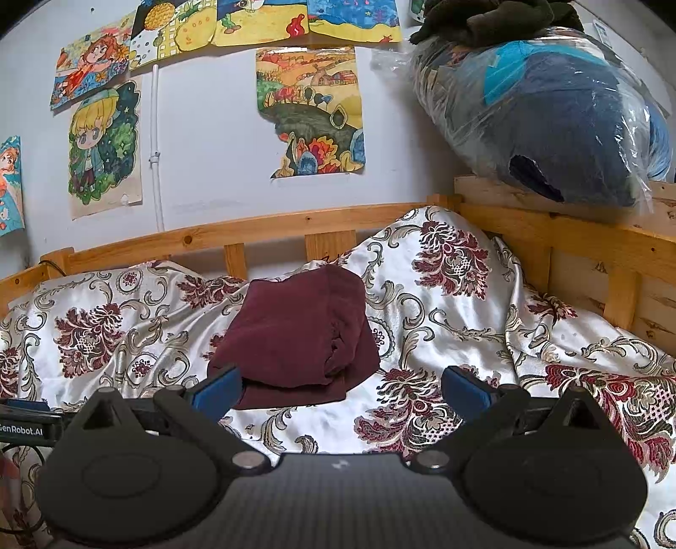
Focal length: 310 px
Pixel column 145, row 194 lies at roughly 26 inches from the camera.
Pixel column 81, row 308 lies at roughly 18 inches from the camera.
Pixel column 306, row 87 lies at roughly 26 inches from the camera.
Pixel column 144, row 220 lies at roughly 27 inches from the camera.
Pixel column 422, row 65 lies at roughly 21 inches from the camera.
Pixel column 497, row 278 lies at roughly 20 inches from the camera.
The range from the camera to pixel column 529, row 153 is 14 inches.
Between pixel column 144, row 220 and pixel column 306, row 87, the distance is 21 inches.
